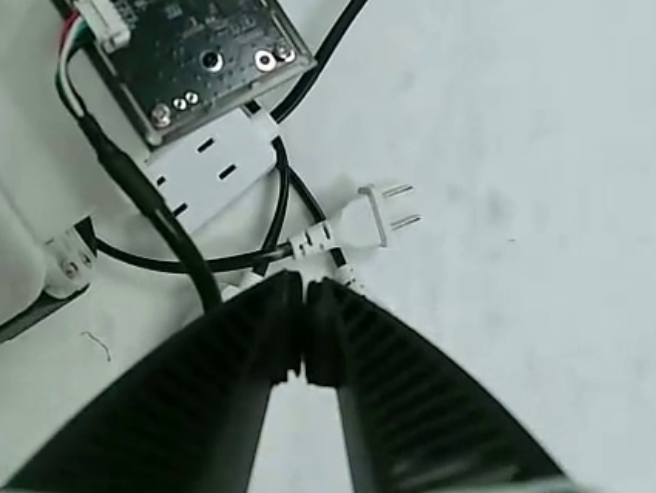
Checking: how far is the surface at x=639, y=71 from my camera right now? -> The surface at x=639, y=71 sits about 284mm away.
Could you work out the distance between the surface at x=533, y=478 and the surface at x=602, y=380? -> Just about 204mm.
How far is it from the surface at x=576, y=353 over to the surface at x=113, y=231? -> It comes to 180mm.
Give me the range from the camera to the surface at x=533, y=478. -> It's 83mm away.
I want to know how far the surface at x=507, y=101 is from the surface at x=628, y=319. -> Somewhere around 98mm.
Give me the range from the camera to the surface at x=628, y=319. -> Around 271mm.
What depth would a depth sensor at the camera report for the surface at x=113, y=231? -> About 256mm.
